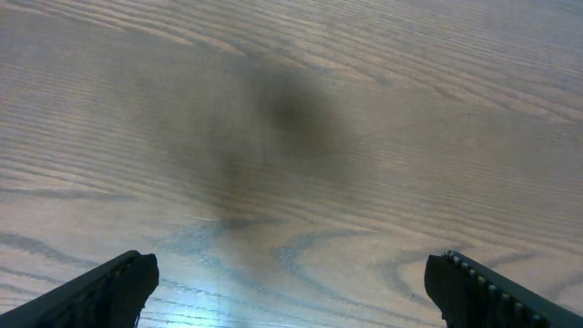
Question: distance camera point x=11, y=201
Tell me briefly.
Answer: In this image, the depth of point x=11, y=201 is roughly 26.9 cm.

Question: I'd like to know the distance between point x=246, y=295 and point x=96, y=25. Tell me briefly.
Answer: The estimated distance from point x=96, y=25 to point x=246, y=295 is 33.3 cm.

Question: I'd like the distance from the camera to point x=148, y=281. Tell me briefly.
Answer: From the viewpoint of this photo, point x=148, y=281 is 8.6 cm away.

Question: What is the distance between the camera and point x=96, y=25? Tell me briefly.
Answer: In camera coordinates, point x=96, y=25 has a depth of 32.6 cm.

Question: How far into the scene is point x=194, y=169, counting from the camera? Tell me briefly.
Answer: In camera coordinates, point x=194, y=169 has a depth of 30.2 cm.

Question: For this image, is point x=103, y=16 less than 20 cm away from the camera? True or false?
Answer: False

